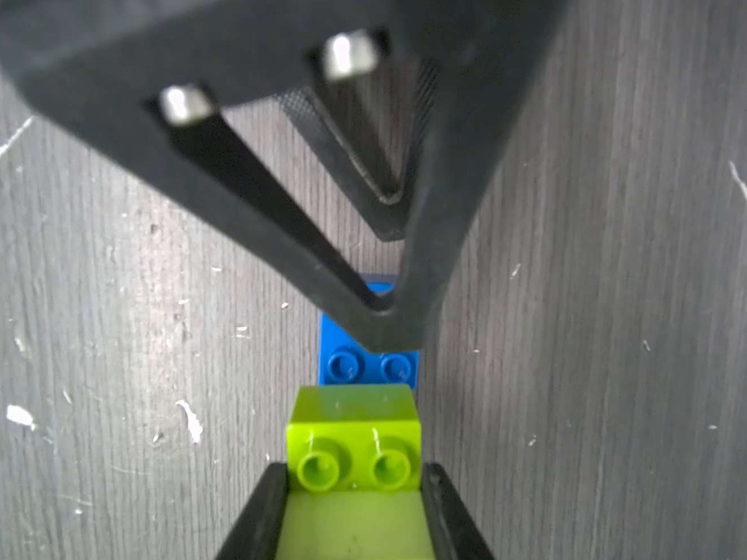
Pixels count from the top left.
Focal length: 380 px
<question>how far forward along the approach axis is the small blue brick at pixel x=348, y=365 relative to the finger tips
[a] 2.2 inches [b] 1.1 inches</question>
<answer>b</answer>
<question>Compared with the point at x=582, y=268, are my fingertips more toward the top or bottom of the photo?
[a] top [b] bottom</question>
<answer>b</answer>
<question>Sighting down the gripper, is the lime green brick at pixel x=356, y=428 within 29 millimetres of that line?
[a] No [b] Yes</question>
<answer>b</answer>
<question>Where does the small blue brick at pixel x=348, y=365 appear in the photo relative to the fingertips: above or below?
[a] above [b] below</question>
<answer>a</answer>
